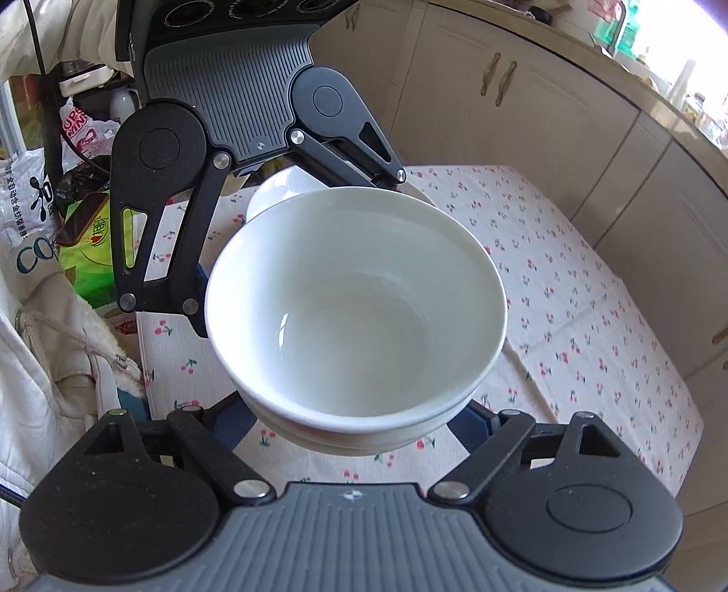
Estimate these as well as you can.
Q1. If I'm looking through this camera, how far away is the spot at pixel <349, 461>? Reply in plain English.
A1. I'd say 21.4 centimeters.

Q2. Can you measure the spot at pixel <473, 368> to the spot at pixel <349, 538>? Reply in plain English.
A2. About 7.5 centimeters.

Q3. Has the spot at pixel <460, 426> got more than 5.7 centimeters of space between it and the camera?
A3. yes

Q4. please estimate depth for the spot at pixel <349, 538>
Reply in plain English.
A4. Approximately 4.3 centimeters.

